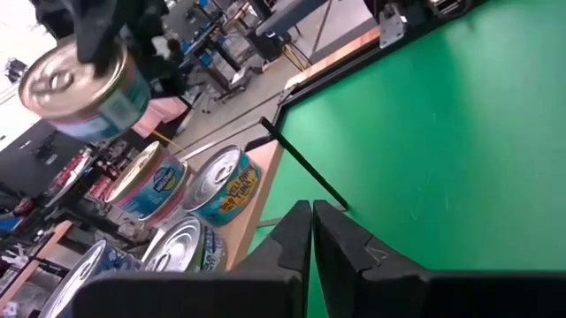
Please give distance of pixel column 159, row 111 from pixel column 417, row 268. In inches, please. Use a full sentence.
A string stretched from pixel column 159, row 111 to pixel column 417, row 268 would measure 217.5 in.
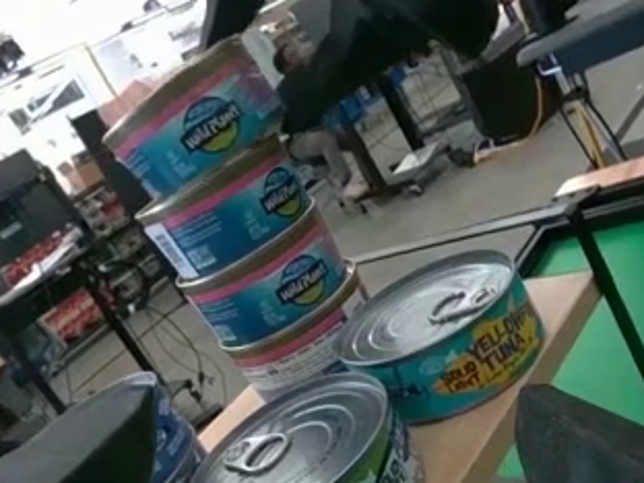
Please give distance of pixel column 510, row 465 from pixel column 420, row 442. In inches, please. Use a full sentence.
A string stretched from pixel column 510, row 465 to pixel column 420, row 442 would measure 8.7 in.
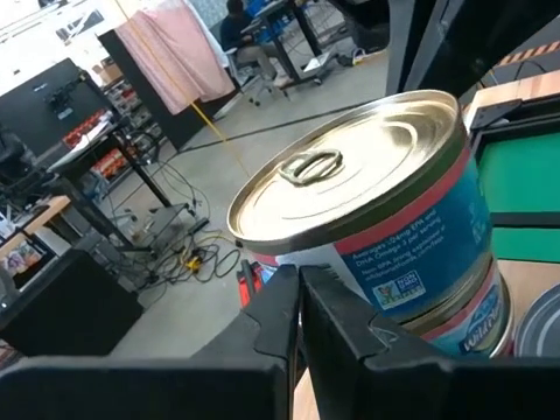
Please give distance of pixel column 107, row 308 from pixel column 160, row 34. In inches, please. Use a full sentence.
A string stretched from pixel column 107, row 308 to pixel column 160, row 34 would measure 143.2 in.
